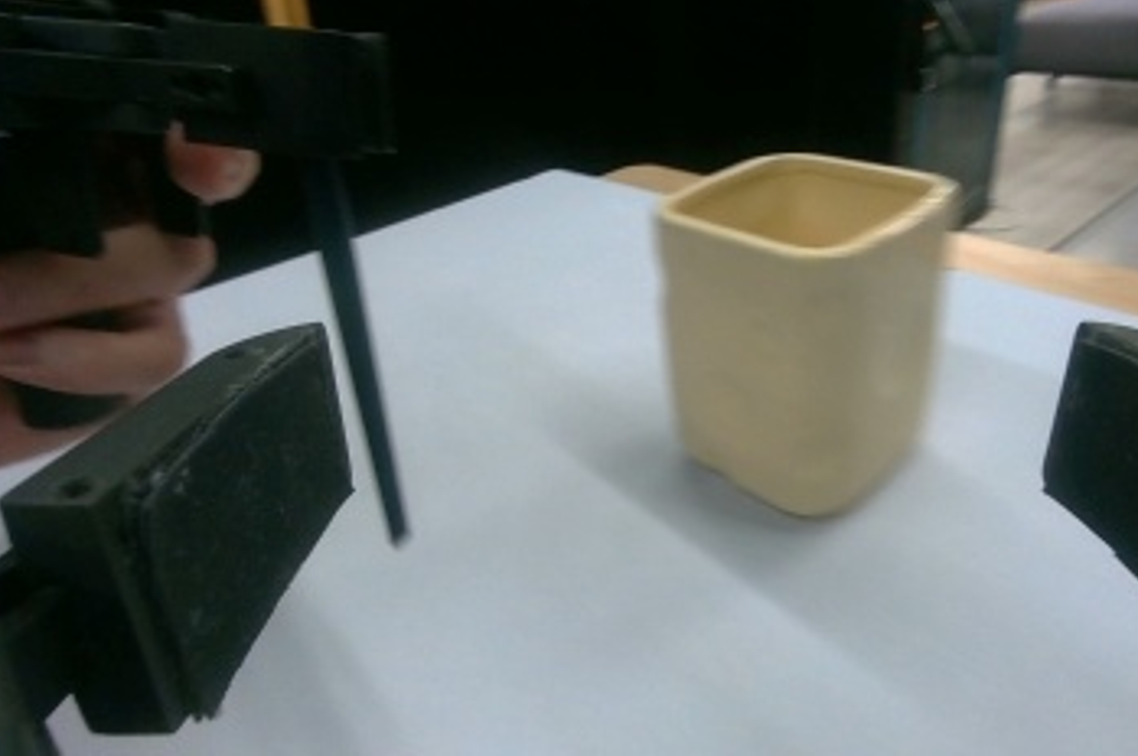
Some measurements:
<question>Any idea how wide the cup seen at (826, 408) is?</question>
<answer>Roughly 9.9 centimeters.</answer>
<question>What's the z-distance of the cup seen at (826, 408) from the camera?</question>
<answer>Roughly 23.3 centimeters.</answer>
